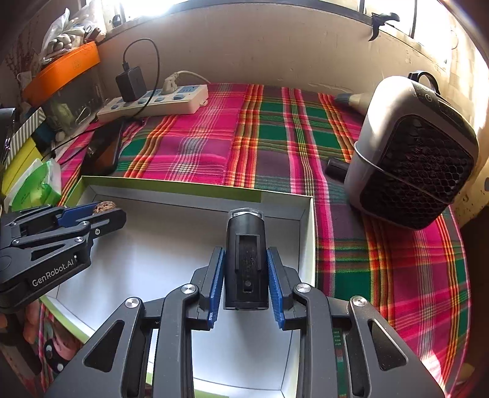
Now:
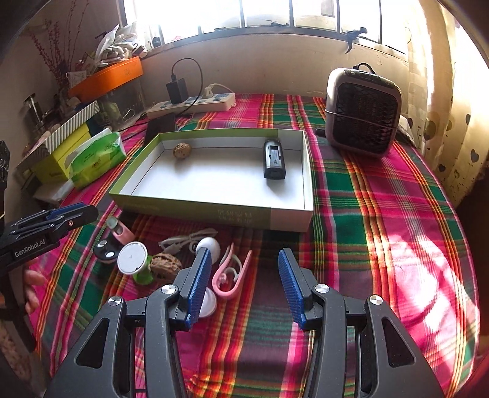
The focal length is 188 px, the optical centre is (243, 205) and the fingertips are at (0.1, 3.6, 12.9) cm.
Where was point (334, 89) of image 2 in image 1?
[387, 122]
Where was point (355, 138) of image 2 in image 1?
[392, 206]
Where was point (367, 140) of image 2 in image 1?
[408, 213]
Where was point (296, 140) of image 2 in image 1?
[294, 209]
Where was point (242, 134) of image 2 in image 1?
[199, 191]
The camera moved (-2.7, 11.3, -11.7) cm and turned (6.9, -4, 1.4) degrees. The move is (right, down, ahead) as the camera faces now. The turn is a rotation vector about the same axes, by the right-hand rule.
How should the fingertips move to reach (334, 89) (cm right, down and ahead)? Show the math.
Match in image 1: (387, 122)
Lens distortion: significant, but it mostly cancels in the depth
With the camera's turn undone = (387, 122) rotated by (-6.9, 4, -1.4) degrees = (400, 140)
Parallax in x = 400 - 334 = 66 px
Pixels from centre = 400 - 243 = 157 px
Depth = (focal length · move right - pixels from centre · move ahead) / parallax = (188 · (-2.7) - 157 · (-11.7)) / 66 = (-507.6 - (-1836.9)) / 66 = 1329.3 / 66 = 20.1 cm
Right of the camera ≈ 12.6 cm
Down from the camera ≈ -15.9 cm
Offset = (right, down, depth) - fingertips = (12.6, -15.9, 20.1) - (0.1, 3.6, 12.9) = (12.5, -19.5, 7.2) cm
Between the fingers? no
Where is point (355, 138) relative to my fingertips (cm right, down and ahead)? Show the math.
Match in image 1: (392, 206)
Lens distortion: too large to triangulate
Depth by eye ≈ 23.3 cm
Right of the camera ≈ 16.7 cm
Down from the camera ≈ -10.0 cm
Offset = (right, down, depth) - fingertips = (16.7, -10.0, 23.3) - (0.1, 3.6, 12.9) = (16.6, -13.6, 10.4) cm
Between the fingers? no
